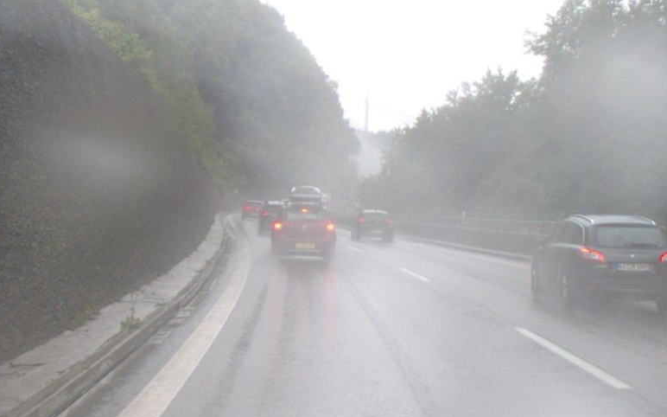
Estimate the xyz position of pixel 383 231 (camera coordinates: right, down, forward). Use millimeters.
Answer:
(2326, 1027, 65479)

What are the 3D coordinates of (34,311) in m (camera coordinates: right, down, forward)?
(-2.90, 0.95, 13.66)

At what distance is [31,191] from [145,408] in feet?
16.9

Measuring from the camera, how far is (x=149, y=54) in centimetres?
3388

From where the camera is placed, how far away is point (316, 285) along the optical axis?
36.3 meters

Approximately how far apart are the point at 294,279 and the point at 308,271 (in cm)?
44

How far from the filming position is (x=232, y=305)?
21431 millimetres

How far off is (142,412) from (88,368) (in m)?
1.81

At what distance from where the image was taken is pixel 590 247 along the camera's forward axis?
20487 millimetres

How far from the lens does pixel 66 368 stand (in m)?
12.3

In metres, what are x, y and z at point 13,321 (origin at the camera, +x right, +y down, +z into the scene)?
(-2.93, 0.98, 12.88)

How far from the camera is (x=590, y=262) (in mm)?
20368

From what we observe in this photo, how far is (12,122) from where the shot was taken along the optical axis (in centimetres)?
1483

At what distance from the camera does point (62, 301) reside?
15302 millimetres

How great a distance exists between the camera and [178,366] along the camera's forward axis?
1332 cm
